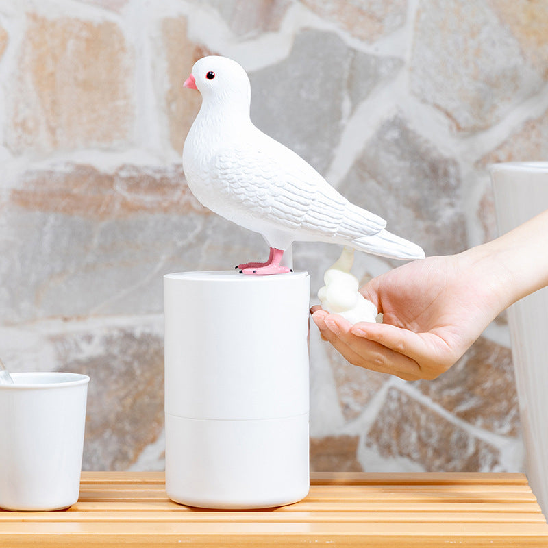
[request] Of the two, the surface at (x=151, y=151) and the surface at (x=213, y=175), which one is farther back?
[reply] the surface at (x=151, y=151)
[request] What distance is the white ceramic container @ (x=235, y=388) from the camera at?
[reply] approx. 732 millimeters
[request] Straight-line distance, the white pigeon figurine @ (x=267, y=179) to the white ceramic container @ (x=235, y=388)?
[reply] approx. 141 millimeters
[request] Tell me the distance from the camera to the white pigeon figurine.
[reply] approx. 743 millimeters
